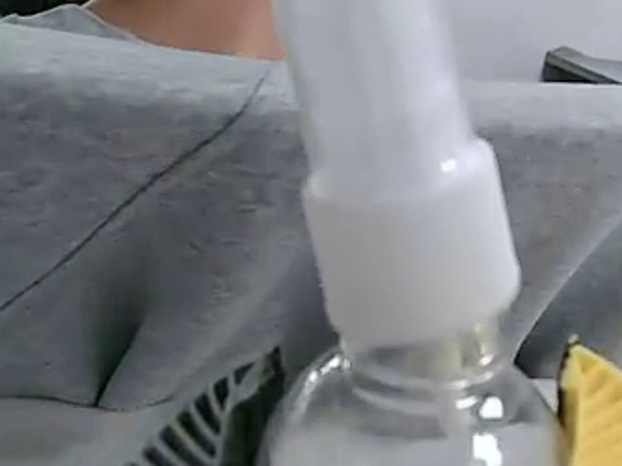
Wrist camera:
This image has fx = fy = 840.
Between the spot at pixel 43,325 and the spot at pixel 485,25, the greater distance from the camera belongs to the spot at pixel 485,25.
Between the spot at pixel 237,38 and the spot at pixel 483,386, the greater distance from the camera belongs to the spot at pixel 237,38.
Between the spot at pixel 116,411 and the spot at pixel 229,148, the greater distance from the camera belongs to the spot at pixel 116,411.
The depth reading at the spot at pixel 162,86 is 0.223 metres.
